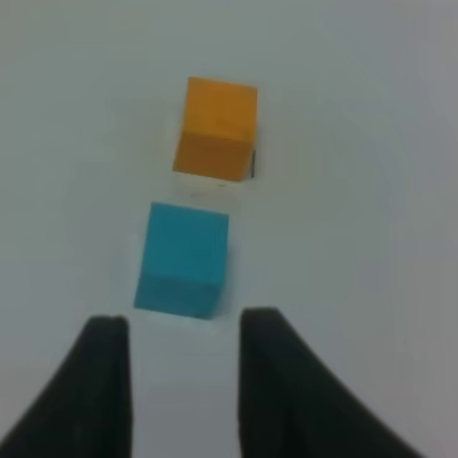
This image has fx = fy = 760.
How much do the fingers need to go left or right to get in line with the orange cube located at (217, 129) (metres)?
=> It comes to 0.041 m right.
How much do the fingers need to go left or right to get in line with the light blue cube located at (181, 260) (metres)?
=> It comes to 0.018 m right.
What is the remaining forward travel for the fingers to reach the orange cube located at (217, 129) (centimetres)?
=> 28.3 cm ahead.
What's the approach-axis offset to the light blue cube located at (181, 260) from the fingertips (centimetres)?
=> The light blue cube located at (181, 260): 21.4 cm.
